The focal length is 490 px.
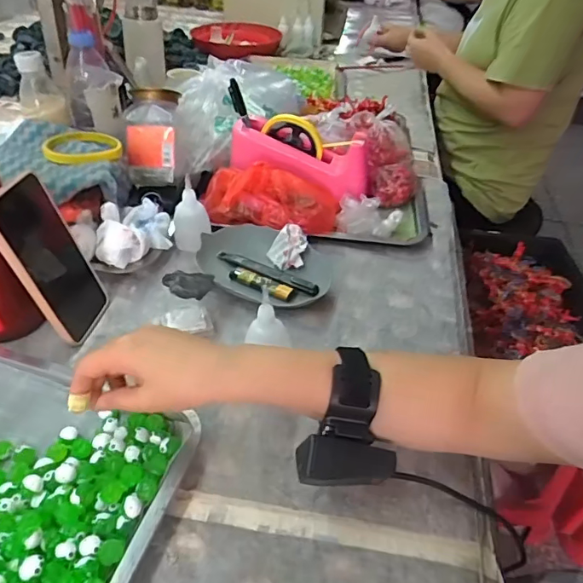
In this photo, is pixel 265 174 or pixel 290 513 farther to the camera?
pixel 265 174

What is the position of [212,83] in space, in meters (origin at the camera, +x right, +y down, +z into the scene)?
(-0.118, -0.311, 0.736)

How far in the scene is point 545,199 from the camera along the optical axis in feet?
6.738

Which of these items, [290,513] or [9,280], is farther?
[9,280]

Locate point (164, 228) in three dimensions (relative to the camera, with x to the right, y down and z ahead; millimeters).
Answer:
(-153, -75, 592)

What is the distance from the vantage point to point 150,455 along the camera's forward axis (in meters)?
0.398

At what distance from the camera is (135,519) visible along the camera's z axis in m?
0.358

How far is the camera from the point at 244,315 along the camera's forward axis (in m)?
0.540

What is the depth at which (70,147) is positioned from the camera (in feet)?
2.052

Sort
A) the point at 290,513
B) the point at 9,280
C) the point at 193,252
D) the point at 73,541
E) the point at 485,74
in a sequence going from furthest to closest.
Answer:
1. the point at 485,74
2. the point at 193,252
3. the point at 9,280
4. the point at 290,513
5. the point at 73,541

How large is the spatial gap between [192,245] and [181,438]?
0.909 feet

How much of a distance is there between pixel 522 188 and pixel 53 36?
3.164ft

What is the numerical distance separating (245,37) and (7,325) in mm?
1115

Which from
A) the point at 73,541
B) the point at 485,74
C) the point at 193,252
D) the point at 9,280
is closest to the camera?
the point at 73,541

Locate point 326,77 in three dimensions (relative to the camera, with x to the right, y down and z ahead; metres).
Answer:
(0.080, -0.486, 1.117)

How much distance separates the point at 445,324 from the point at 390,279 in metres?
0.090

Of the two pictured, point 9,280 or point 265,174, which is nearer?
point 9,280

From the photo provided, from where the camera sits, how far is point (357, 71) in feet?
3.843

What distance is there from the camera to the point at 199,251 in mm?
592

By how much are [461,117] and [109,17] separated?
796 millimetres

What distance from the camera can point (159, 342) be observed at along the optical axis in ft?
1.169

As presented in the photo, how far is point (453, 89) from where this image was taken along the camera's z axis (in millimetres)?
1070

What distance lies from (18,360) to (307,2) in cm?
126.8
